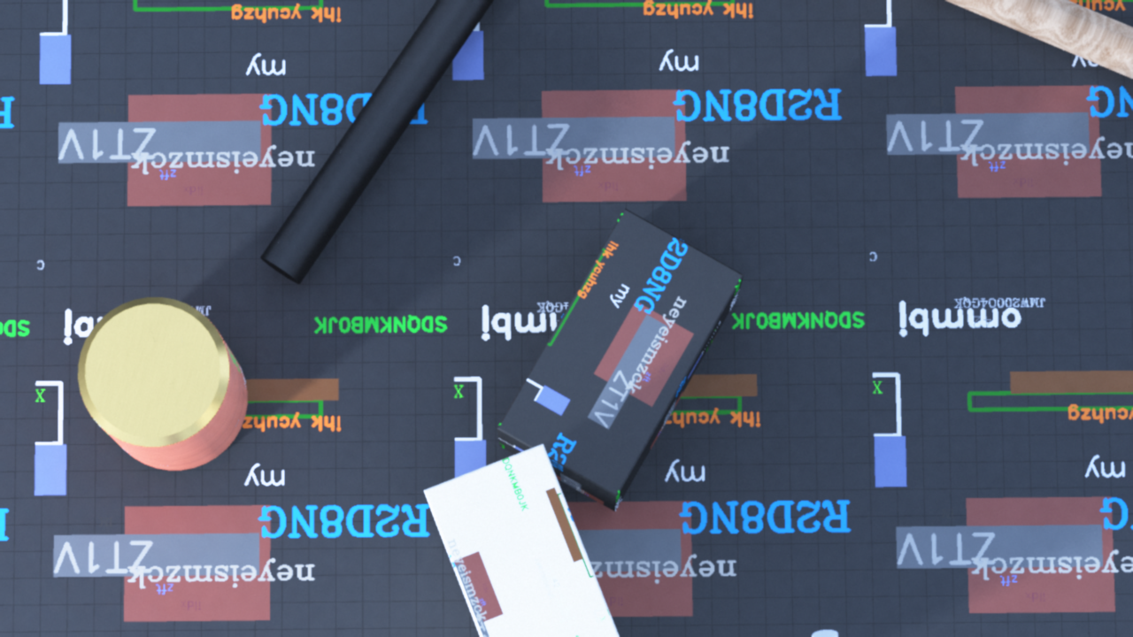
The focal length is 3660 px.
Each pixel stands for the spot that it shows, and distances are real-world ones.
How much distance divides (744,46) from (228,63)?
0.271m

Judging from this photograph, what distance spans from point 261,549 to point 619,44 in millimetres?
323

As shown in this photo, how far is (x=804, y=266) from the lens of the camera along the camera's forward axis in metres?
1.902

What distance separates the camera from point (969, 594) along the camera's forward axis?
1876 mm

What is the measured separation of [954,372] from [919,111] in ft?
0.457

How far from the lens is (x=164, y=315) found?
1.788 m

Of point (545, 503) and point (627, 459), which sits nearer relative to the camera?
point (545, 503)

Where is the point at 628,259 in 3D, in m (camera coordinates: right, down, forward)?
(0.031, -0.029, 1.827)

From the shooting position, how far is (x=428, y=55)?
1894 millimetres

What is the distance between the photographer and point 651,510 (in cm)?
188.3

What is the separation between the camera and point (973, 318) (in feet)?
6.227

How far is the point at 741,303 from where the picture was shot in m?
1.900

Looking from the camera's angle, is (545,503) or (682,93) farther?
(682,93)

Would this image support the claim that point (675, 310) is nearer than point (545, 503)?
No

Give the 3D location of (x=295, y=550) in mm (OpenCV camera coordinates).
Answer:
(-139, 119, 1880)

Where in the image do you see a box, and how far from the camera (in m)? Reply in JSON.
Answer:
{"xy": [620, 357], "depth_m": 1.820}

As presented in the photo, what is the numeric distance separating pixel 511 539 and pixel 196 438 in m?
0.202

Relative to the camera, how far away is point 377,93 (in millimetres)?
1895
